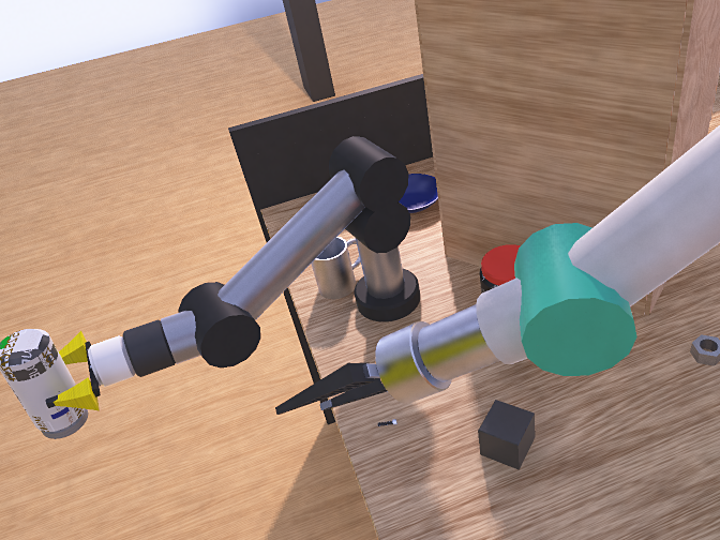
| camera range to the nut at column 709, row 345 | 91.1cm. |
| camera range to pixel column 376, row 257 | 102.5cm. |
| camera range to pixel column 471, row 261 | 115.9cm. |
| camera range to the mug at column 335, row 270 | 111.6cm. |
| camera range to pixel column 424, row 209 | 130.0cm. |
